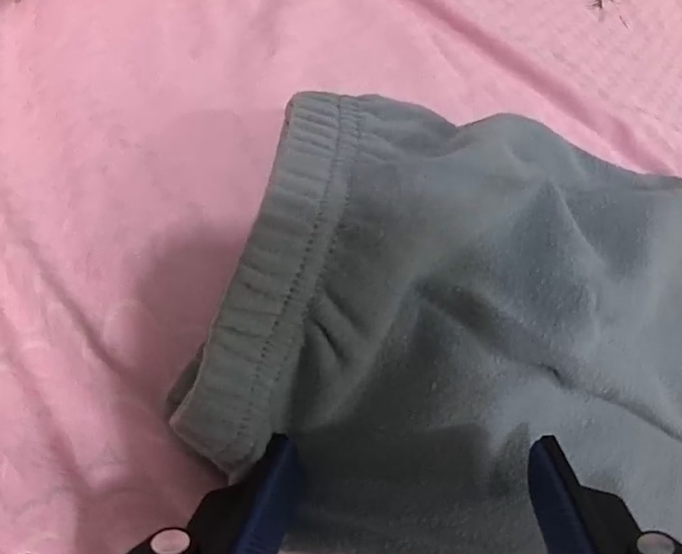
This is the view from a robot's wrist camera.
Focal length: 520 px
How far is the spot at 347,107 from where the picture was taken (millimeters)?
approximately 137 millimeters
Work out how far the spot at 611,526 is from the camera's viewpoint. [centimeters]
approximately 7.3 centimeters
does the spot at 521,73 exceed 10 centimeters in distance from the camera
yep
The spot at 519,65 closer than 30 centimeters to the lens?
yep
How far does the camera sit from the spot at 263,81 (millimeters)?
approximately 181 millimeters
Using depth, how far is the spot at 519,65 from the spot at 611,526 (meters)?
approximately 0.192 meters
